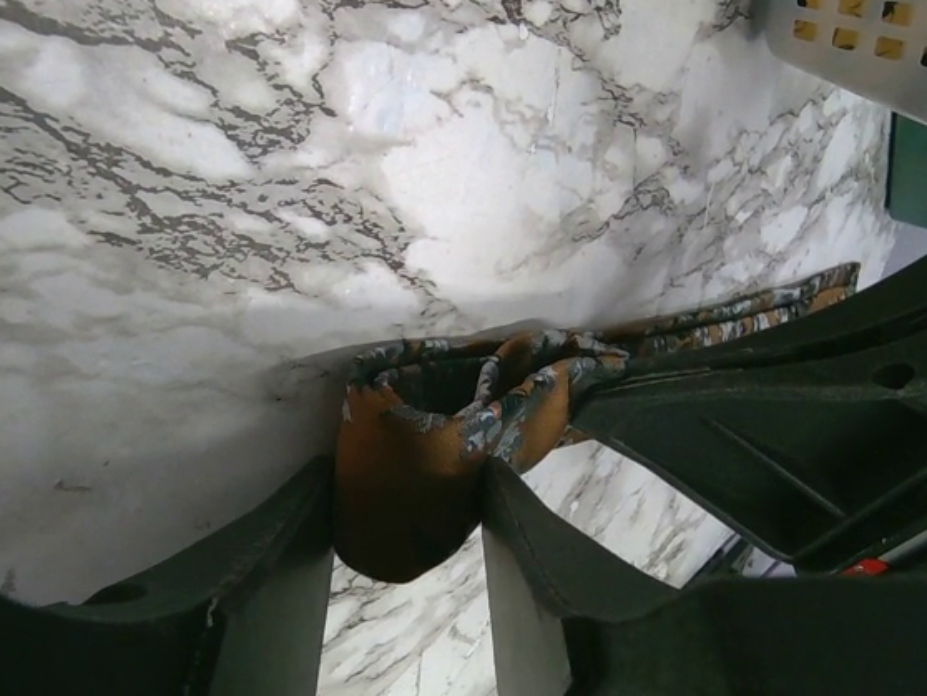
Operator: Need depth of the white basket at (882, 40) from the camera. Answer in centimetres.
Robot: About 19.4 centimeters.
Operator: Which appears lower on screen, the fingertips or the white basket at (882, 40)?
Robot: The fingertips.
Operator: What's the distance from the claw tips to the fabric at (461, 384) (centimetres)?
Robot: About 2.7 centimeters.
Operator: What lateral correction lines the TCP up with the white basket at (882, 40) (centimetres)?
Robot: Right by 14.1 centimeters.
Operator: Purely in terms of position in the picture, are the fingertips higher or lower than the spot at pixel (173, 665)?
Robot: Higher.
